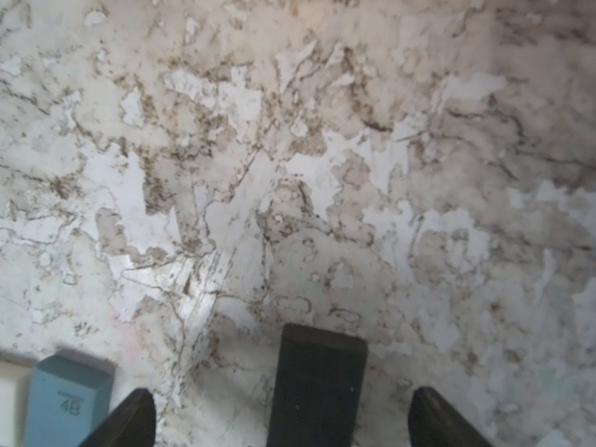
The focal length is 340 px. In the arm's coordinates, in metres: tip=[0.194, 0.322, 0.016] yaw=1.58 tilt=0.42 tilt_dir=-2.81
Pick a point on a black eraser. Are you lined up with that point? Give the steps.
Black eraser: pixel (315, 401)
Going straight down, the gripper lands at: (277, 403)
Error right in the image ~ 0.011 m
Error up in the image ~ 0.002 m
Image right, in the arm's axes = (cos(yaw), sin(yaw)) = (cos(1.58), sin(1.58)) = (-0.009, 1.000)
Image up, in the arm's axes = (-sin(yaw), cos(yaw)) = (-1.000, -0.009)
Move = error right * image right + error up * image up = 0.011 * (-0.009, 1.000) + 0.002 * (-1.000, -0.009) = (-0.002, 0.011) m
New position = tip + move = (0.194, 0.322) + (-0.002, 0.011) = (0.192, 0.333) m
Length of the move = sqrt((-0.002)**2 + 0.011**2) = 0.011 m
Lined up (within 0.02 m)? 0.011 < 0.02, so yes
